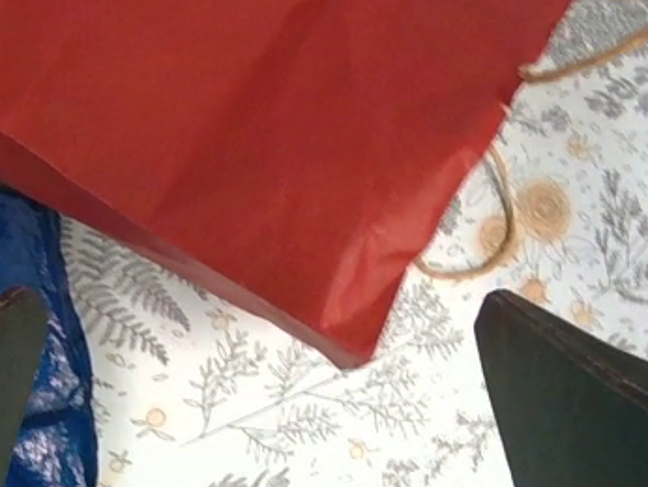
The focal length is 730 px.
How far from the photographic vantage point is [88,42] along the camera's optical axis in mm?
230

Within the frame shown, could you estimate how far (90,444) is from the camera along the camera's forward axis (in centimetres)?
31.8

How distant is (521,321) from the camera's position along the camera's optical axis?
0.13 meters

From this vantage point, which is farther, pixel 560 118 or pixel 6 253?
pixel 560 118

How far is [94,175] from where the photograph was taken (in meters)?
0.21

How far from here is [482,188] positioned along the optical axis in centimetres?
44.5

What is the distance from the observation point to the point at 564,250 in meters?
0.46

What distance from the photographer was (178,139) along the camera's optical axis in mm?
226

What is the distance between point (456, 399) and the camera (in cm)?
41.4

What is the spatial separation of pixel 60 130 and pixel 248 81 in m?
0.06

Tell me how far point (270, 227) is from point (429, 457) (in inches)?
9.10

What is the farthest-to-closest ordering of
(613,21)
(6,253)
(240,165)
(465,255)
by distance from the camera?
1. (613,21)
2. (465,255)
3. (6,253)
4. (240,165)

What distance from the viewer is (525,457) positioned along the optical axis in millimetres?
129

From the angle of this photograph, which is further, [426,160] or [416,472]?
[416,472]

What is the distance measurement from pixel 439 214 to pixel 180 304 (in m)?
0.17

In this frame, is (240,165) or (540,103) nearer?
(240,165)

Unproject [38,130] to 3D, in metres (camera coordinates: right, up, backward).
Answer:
(-0.087, 0.035, -0.216)

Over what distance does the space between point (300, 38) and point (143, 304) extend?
16.6cm

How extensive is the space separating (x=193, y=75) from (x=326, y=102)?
0.04 metres

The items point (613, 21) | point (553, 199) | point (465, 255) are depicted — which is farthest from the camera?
point (613, 21)

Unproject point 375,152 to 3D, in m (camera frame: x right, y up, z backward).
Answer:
(0.016, 0.029, -0.229)

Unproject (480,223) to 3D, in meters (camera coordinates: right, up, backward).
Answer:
(0.092, 0.012, -0.440)

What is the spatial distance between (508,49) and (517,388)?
15.4cm
